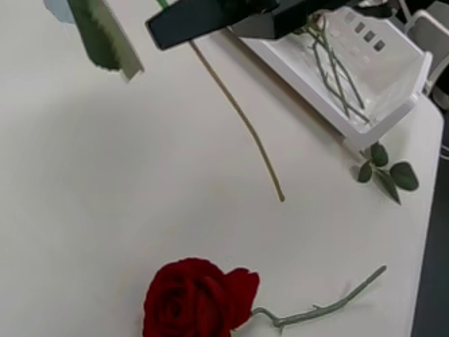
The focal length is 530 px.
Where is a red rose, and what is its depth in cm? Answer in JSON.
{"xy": [186, 314], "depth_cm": 38.4}
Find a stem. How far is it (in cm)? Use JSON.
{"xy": [281, 324], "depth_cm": 49.4}
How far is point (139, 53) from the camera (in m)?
0.652
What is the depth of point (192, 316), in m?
0.382
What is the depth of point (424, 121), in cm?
103.7
